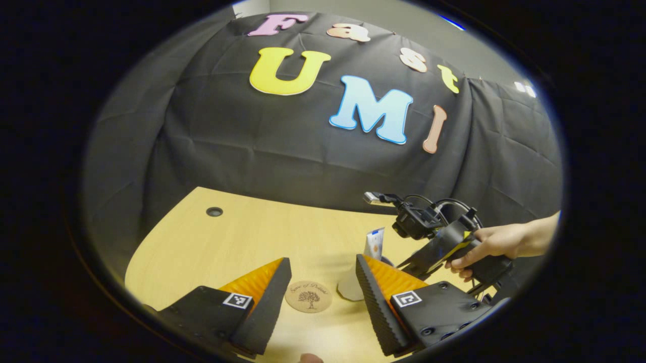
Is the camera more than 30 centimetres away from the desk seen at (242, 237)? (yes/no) Yes.
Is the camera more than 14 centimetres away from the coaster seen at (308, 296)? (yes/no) Yes.
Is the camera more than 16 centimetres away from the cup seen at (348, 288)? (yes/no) Yes.
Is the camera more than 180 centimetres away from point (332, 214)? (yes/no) No.
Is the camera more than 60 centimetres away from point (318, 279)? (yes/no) No.
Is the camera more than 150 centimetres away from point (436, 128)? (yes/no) No.
